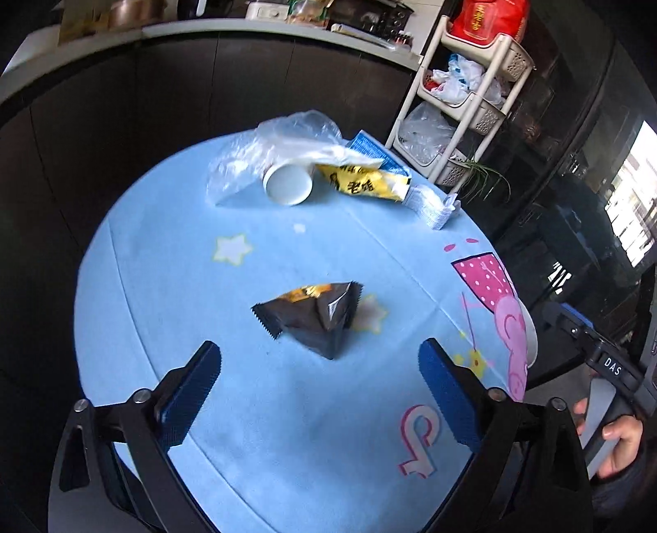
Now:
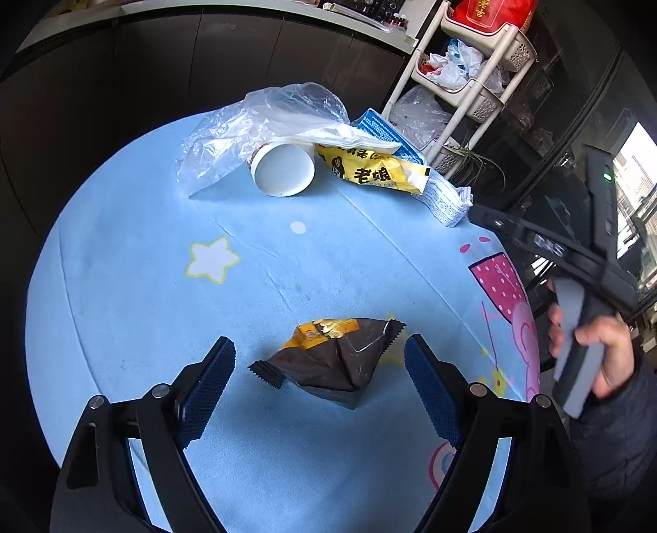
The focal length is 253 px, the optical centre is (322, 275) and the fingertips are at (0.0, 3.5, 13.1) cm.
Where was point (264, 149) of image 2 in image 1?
[272, 168]
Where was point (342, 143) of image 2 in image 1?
[334, 161]
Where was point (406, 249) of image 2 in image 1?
[390, 246]
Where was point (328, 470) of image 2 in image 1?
[309, 408]
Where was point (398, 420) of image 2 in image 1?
[372, 376]
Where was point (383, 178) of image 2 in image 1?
[370, 189]
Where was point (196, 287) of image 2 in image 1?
[220, 268]
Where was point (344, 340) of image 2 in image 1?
[321, 299]
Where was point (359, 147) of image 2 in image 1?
[348, 164]
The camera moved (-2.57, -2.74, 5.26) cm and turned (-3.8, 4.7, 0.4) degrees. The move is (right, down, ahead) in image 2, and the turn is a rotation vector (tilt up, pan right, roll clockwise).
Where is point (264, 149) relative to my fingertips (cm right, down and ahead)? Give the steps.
In image 1: (272, 168)
Lens distortion: too large to triangulate
Estimated depth ≈ 17.2 cm
Right of the camera ≈ -4.4 cm
Down from the camera ≈ -9.6 cm
From the fingertips = (right, down, depth) − fingertips = (-4.4, -9.6, 17.2) − (0.0, 3.5, 13.1) = (-4.4, -13.1, 4.1) cm
Between the fingers? no
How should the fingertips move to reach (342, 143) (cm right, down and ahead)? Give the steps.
In image 1: (334, 161)
Lens distortion: large, but it has little effect on this depth
Without the rotation = (334, 161) rotated by (3.8, -4.7, -0.4) degrees = (312, 140)
Parallax in x = 312 − 342 = -30 px
Pixels from centre = 312 − 322 = -10 px
Depth = (focal length × move right − pixels from centre × move ahead) / parallax = (253 × (-2.57) − (-10) × 5.26) / (-30) = (-650.21 − (-52.6)) / (-30) = -597.61 / (-30) = 19.9 cm
Right of the camera ≈ 1.8 cm
Down from the camera ≈ -11.6 cm
From the fingertips = (right, down, depth) − fingertips = (1.8, -11.6, 19.9) − (0.0, 3.5, 13.1) = (1.8, -15.1, 6.8) cm
Between the fingers? no
